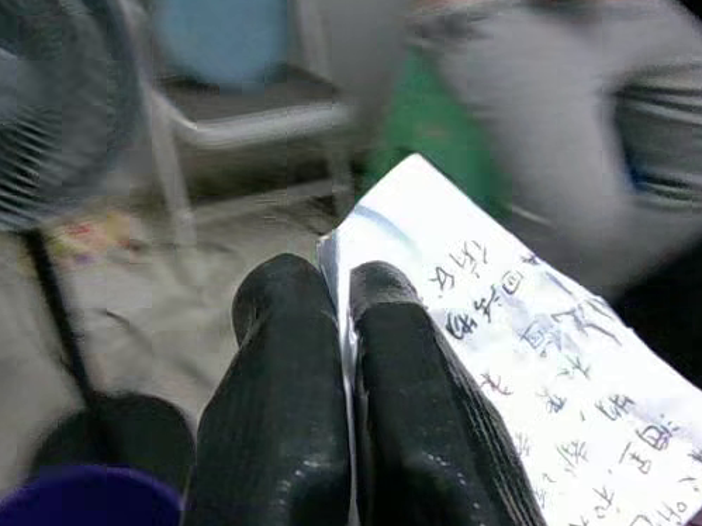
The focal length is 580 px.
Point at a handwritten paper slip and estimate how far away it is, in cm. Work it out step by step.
Location: (626, 449)
Edges: (354, 212), (683, 525)
Size in pixels = √((683 - 354)² + (525 - 212)²) = 454 px
Actual size ≈ 8.1 cm
Depth = focal length · actual size / size in pixels = 580 · 8.1 / 454 = 10.3 cm
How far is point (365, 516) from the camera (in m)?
0.06
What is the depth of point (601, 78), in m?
0.84
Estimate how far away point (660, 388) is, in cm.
10.9
